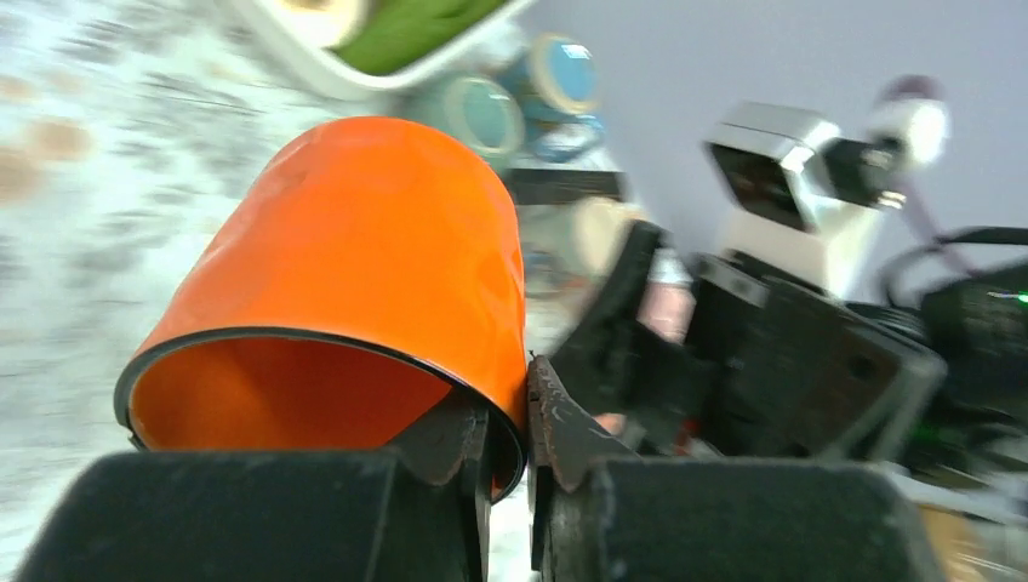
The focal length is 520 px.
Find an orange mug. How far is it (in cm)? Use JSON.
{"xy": [344, 314], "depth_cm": 9.3}
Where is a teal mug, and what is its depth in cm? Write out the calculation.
Location: (462, 106)
Edge pixels: (426, 86), (523, 144)
Apparent size = √((523 − 426)² + (144 − 86)²) = 113 px
Real size ≈ 10.0 cm
Distance from the camera = focal length × real size ÷ apparent size = 520 × 10.0 ÷ 113 = 46.0 cm
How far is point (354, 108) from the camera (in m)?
0.480
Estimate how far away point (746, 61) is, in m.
0.606
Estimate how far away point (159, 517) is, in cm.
3.1
